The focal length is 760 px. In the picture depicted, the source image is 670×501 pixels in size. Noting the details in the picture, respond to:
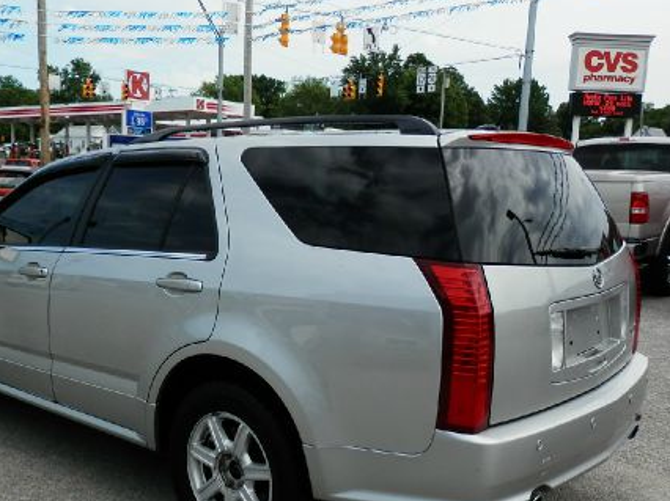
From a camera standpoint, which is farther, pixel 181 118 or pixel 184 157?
pixel 181 118

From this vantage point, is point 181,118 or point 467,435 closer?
point 467,435

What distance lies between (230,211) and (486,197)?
41.5 inches

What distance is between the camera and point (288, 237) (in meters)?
2.93

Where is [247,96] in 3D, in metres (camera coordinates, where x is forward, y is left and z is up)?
(25.24, 2.88, 5.06)

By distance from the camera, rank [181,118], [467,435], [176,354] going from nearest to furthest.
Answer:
1. [467,435]
2. [176,354]
3. [181,118]

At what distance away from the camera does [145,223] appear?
3520 mm

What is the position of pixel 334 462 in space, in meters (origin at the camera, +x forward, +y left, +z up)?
(2.72, 0.00, -0.76)

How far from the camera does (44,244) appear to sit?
157 inches

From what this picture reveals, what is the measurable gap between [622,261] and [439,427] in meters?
1.41

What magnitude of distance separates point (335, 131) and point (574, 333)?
124 centimetres

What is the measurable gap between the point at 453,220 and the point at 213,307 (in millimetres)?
1034

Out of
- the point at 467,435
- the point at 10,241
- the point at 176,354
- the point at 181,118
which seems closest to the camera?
the point at 467,435

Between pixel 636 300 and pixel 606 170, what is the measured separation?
277 inches

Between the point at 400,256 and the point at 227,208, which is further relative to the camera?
the point at 227,208

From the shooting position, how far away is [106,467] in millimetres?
4039

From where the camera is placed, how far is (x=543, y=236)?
9.51 feet

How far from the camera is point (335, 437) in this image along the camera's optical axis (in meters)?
2.70

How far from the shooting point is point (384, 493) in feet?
8.73

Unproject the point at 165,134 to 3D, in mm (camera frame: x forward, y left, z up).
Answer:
(3808, 846, 581)

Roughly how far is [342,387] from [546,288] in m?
0.80

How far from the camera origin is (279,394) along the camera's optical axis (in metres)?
2.80

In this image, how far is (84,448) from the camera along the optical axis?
14.2 ft
